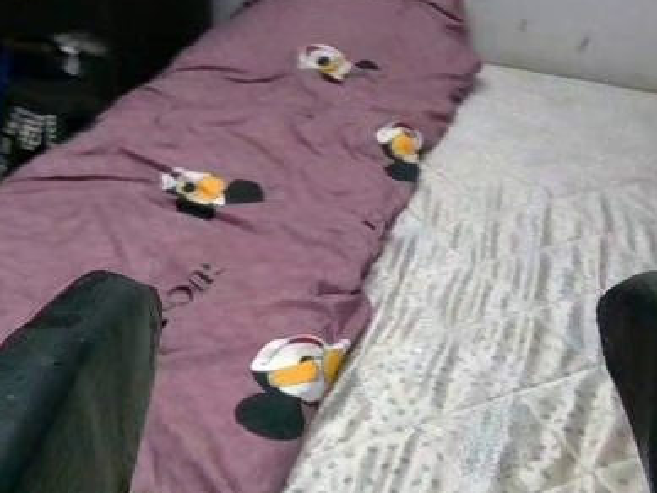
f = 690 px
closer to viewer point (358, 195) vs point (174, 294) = Point (174, 294).
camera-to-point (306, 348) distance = 0.59 metres.
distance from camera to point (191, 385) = 0.54 metres.
